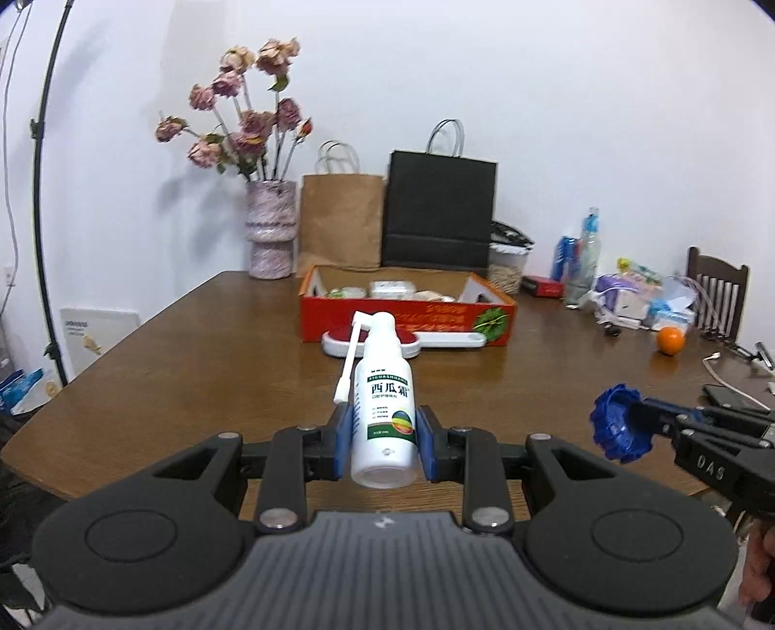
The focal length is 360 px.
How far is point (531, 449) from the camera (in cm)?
9.1
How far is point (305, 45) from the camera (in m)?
0.737
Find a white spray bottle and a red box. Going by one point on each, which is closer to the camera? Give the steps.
White spray bottle: pixel (383, 456), depth ≈ 12.2 cm
Red box: pixel (480, 307), depth ≈ 53.3 cm
Comparison: 12.2 < 53.3
Closer to the camera: white spray bottle
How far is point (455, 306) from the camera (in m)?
0.527
